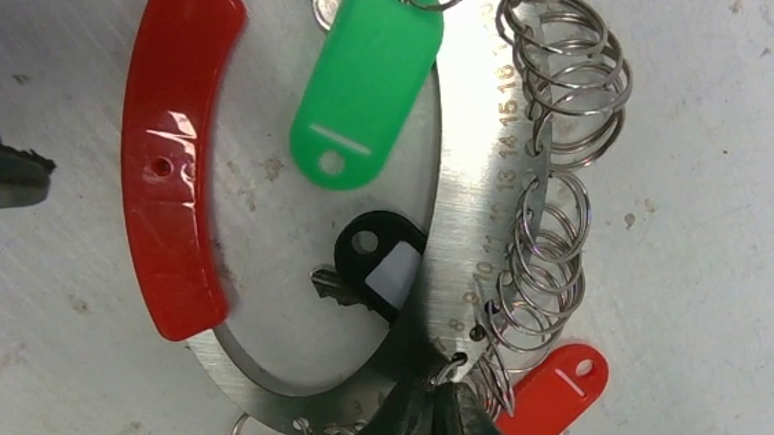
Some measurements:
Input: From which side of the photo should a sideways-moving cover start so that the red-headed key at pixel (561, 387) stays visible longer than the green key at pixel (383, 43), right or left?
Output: left
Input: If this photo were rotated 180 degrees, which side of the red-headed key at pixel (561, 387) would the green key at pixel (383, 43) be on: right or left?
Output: right
